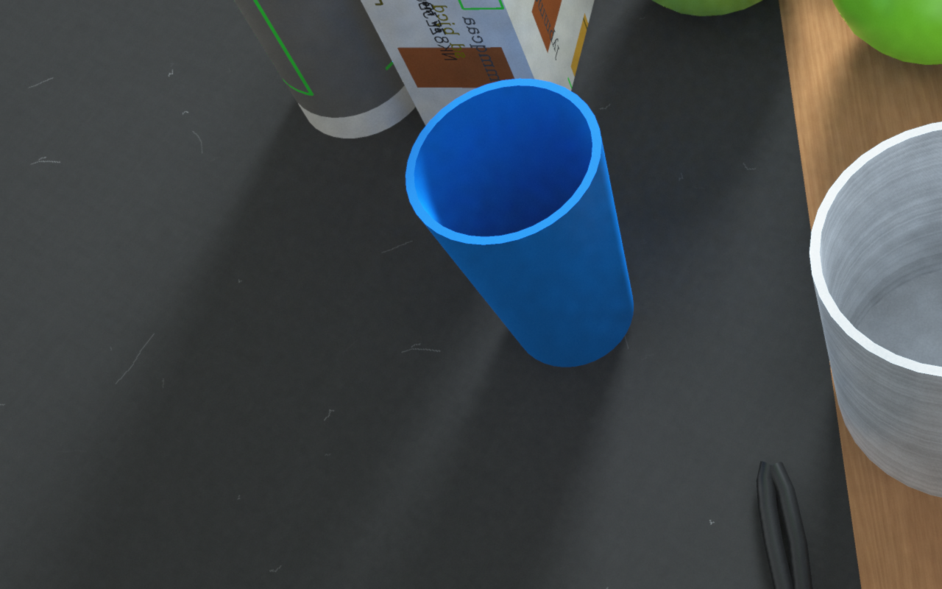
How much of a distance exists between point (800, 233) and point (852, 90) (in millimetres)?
68

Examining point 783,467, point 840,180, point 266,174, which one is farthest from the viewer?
point 266,174

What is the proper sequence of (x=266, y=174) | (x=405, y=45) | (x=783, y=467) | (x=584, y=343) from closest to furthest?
(x=783, y=467) → (x=584, y=343) → (x=405, y=45) → (x=266, y=174)

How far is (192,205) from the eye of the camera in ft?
2.19

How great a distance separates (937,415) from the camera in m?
0.45

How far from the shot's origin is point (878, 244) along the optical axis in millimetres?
512

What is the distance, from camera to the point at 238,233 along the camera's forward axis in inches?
25.63

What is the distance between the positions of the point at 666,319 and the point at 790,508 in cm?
9.3

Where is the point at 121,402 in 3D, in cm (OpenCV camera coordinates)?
(-14.4, 4.4, 62.2)

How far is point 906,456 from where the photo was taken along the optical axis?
0.48 m

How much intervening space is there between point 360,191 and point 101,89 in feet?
0.53

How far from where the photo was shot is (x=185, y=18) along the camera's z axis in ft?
2.40

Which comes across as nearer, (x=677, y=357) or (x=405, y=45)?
(x=677, y=357)

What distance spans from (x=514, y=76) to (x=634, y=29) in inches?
3.06

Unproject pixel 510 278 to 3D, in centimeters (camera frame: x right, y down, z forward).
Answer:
(1.3, -0.5, 50.3)

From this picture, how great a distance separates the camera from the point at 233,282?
638 millimetres

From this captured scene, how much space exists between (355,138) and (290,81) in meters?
0.04

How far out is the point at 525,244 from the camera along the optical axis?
0.48m

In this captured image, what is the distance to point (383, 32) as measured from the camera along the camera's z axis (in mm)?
591

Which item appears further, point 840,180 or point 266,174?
point 266,174

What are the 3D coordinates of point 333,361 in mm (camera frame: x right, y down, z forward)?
(-55, 27, 601)

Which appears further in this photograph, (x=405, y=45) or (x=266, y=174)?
(x=266, y=174)

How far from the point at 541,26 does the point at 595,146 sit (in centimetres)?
12.3
